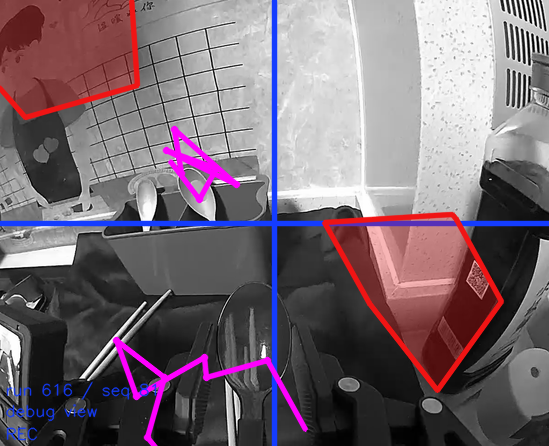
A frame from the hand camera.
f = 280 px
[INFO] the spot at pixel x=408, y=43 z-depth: 6.1 inches.
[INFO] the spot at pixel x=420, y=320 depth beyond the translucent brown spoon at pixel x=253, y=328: 5.0 inches.
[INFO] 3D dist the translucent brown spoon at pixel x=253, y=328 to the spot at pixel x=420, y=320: 8.2 inches.
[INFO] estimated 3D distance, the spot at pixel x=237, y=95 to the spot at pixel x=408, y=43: 9.6 inches.
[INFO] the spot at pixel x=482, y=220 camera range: 5.5 inches.
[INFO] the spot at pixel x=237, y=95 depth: 13.8 inches.
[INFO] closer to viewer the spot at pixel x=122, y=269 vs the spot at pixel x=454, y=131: The spot at pixel x=454, y=131.
